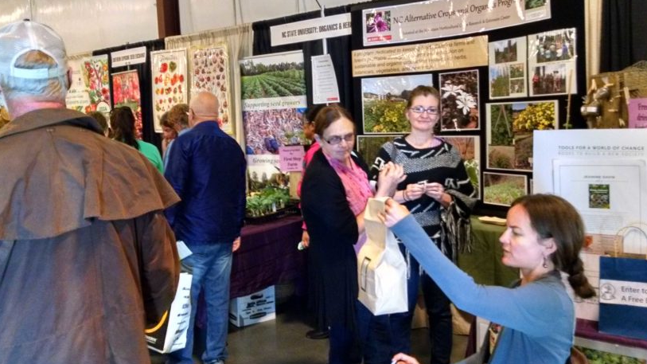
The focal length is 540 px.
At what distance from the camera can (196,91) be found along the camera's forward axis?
16.9 ft

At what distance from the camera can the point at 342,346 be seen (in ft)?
7.48

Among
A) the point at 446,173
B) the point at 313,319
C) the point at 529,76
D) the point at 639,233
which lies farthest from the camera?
the point at 313,319

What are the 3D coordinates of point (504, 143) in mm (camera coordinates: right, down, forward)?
(1101, -233, 3321)

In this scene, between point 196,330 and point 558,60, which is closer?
point 558,60

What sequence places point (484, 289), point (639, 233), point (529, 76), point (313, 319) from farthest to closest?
point (313, 319) > point (529, 76) > point (639, 233) > point (484, 289)

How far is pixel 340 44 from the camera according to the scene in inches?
161

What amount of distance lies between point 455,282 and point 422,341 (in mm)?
2220

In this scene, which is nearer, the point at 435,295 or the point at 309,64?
the point at 435,295

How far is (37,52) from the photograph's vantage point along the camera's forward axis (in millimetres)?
1219

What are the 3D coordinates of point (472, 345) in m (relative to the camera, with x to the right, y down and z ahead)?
(0.60, 0.66, 2.24)

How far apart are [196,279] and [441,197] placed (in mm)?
1383

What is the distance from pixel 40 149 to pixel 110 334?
0.45 metres

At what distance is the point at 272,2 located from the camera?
4.83 m

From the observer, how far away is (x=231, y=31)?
16.1 ft

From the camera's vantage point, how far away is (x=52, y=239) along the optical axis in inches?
46.5

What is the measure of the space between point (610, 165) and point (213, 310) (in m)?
2.11

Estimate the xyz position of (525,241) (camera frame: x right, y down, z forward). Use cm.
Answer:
(50, 15, 137)

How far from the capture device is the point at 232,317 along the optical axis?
385cm

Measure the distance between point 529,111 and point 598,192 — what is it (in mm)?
1289

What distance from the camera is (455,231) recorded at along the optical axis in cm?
261

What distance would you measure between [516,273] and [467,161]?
34.8 inches

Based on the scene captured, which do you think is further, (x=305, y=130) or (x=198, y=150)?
(x=305, y=130)
